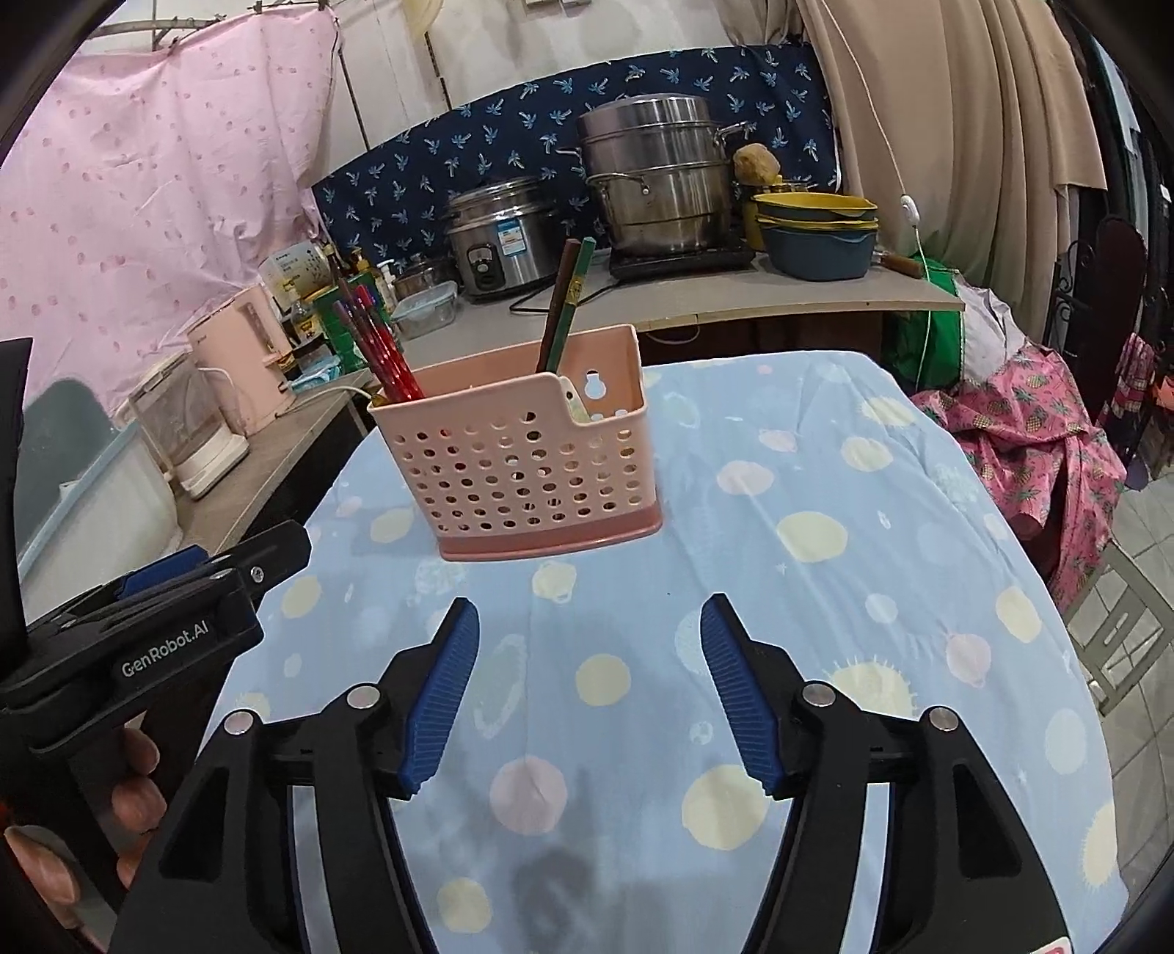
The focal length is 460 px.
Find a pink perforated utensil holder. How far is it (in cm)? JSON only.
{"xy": [499, 468], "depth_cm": 30.2}
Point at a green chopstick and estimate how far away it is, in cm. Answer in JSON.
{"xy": [585, 249], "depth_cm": 21.7}
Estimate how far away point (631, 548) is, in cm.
33.4
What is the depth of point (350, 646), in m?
0.312
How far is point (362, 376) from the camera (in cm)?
70.4
